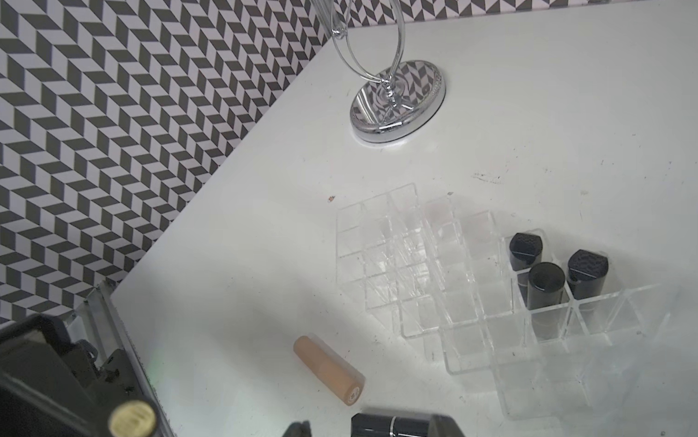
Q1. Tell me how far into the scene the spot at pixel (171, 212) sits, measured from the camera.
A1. I'd estimate 63.6 cm.

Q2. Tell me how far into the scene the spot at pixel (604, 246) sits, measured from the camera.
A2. I'd estimate 25.8 cm.

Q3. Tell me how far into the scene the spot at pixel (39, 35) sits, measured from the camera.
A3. I'd estimate 46.3 cm.

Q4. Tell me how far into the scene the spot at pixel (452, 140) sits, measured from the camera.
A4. I'd estimate 40.4 cm.

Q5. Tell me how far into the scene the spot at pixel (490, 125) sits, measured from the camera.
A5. I'd estimate 39.2 cm.

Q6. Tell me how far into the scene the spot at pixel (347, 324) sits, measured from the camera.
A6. I'd estimate 31.2 cm.

